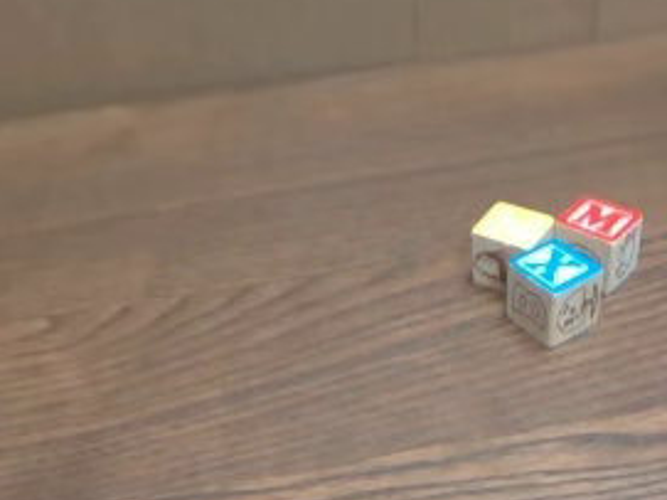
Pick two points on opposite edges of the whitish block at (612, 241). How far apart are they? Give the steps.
Actual size ~ 3.9 cm
Edges: (577, 199), (633, 265)
Size in the image = sqrt((633 - 577)**2 + (265 - 199)**2) = 87 px
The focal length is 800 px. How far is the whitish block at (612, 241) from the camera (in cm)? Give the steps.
Depth = focal length * actual size / size in the image = 800 * 3.9 / 87 = 35.9 cm
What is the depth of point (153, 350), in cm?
36.8
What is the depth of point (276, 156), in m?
0.521
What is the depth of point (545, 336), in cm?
34.4
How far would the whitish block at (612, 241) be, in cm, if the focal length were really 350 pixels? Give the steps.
Depth = focal length * actual size / size in the image = 350 * 3.9 / 87 = 15.7 cm
